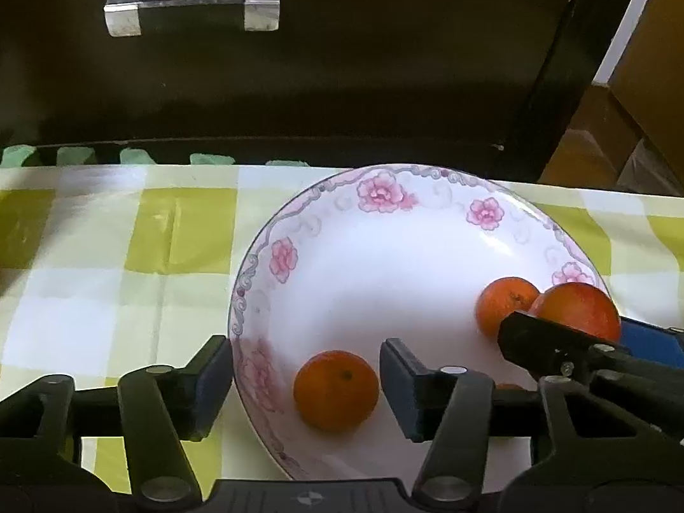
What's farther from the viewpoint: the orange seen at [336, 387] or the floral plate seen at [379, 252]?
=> the floral plate
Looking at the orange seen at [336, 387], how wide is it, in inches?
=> 1.3 inches
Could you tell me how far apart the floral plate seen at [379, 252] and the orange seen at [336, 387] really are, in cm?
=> 8.7 centimeters
